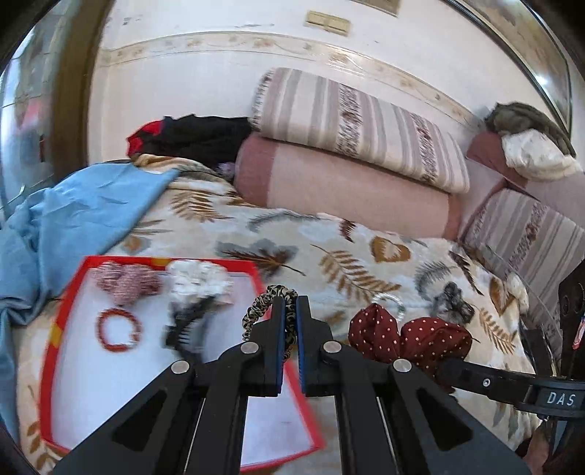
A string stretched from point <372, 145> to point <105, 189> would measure 0.71 meters.
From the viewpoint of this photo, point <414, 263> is 0.50 meters away.
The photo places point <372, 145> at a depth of 0.53 meters.
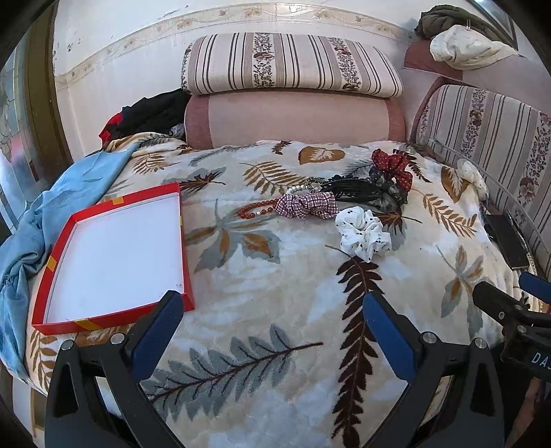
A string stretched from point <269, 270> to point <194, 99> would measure 0.67 meters.
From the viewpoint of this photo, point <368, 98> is 0.58 meters away.
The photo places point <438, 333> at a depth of 0.17 meters.
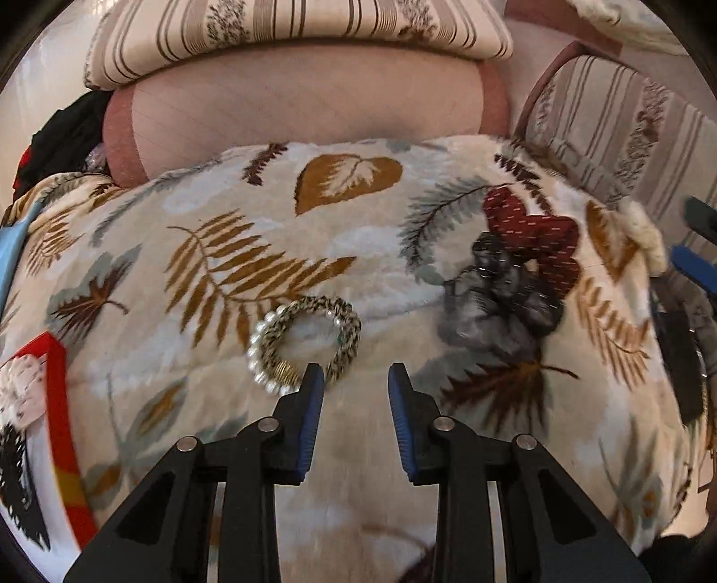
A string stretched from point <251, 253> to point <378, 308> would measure 0.12 meters.
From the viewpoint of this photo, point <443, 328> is 0.19 meters away.
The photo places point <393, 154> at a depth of 0.35 meters.
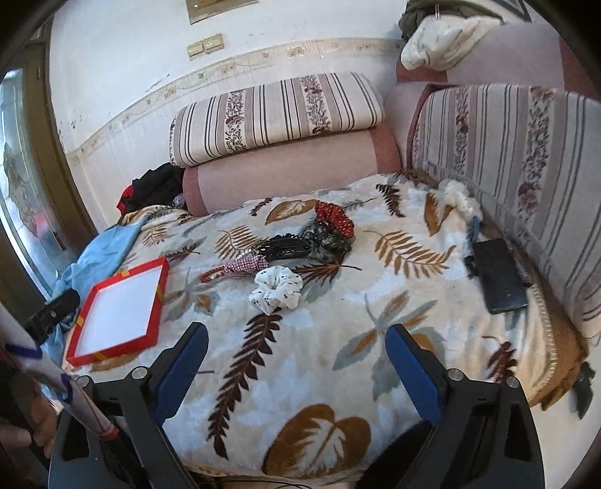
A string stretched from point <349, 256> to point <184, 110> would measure 0.84 meters.
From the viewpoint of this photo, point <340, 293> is 0.36 meters away.
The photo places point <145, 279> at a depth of 0.48 meters.
